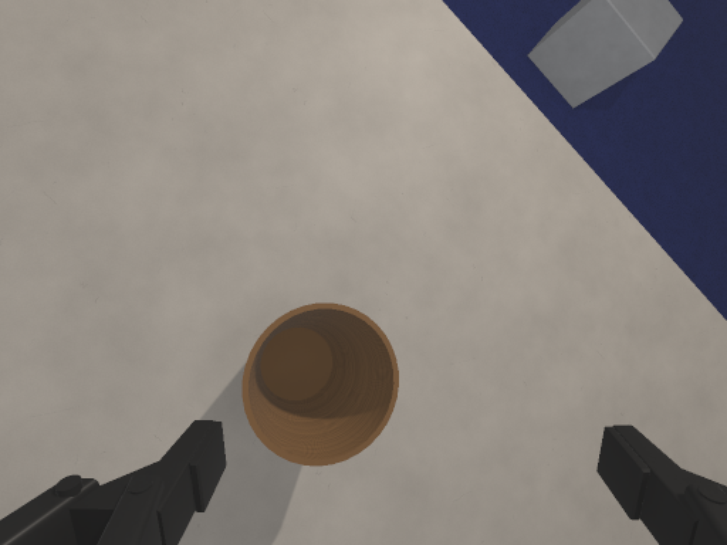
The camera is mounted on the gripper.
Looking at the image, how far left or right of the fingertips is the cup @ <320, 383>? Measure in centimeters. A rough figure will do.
left by 5 centimeters
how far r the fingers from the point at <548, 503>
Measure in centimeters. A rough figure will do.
about 31 centimeters
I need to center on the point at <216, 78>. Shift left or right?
left
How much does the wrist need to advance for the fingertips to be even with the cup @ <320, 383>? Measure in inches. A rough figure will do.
about 7 inches
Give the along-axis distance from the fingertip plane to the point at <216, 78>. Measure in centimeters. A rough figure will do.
about 23 centimeters
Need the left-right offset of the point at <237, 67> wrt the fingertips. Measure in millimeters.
left by 109 millimeters
